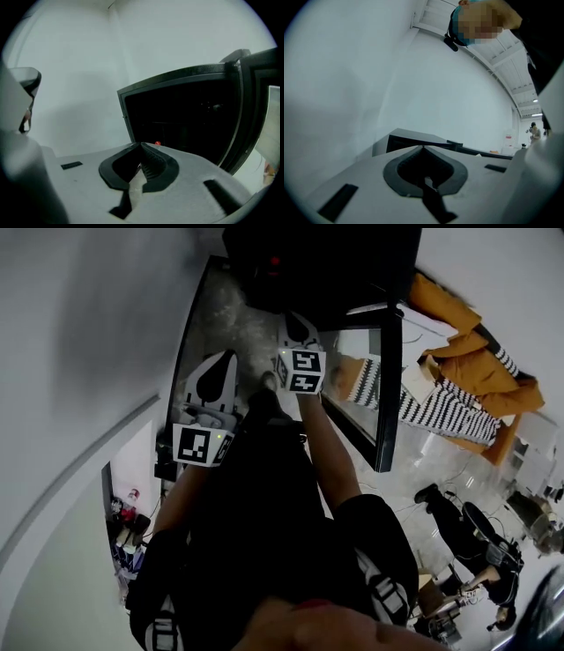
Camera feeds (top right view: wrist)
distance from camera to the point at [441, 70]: 0.821 metres
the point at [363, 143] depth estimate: 0.427 metres
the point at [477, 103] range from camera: 0.964 metres
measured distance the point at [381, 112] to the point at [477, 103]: 1.306 metres
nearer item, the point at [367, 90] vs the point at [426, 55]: The point at [367, 90]
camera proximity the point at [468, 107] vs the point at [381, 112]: The point at [381, 112]
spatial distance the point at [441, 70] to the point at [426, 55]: 0.306 metres
